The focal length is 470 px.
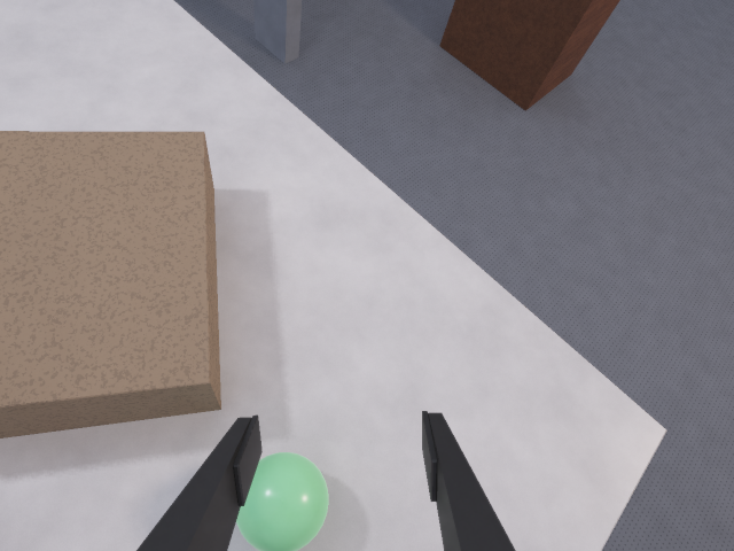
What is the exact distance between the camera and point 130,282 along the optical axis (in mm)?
346

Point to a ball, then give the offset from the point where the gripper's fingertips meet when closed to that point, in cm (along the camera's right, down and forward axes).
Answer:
(283,503), offset (-4.8, 10.8, 18.3)

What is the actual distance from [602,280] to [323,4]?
140.8 cm

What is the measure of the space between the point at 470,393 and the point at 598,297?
42.74 inches

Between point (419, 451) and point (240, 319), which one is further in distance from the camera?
point (240, 319)

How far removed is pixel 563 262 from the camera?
1.403 meters

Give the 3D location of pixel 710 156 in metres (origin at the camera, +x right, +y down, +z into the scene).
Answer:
(1.283, -0.443, 1.762)

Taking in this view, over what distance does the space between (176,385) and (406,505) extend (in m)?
0.209

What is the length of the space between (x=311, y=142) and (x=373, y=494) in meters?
0.379

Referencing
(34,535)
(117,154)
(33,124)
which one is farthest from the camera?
(33,124)

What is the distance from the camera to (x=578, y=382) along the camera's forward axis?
466 mm

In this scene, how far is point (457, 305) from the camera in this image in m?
0.483

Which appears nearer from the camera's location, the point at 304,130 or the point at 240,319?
the point at 240,319

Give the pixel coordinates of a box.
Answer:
(106,279)

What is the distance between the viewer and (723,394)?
128.4 centimetres

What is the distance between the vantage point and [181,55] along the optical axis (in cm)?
58.1

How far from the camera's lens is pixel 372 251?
495 millimetres

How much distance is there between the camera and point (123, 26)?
23.12 inches

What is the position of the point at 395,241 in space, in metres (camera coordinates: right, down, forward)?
(0.030, -0.036, 0.507)
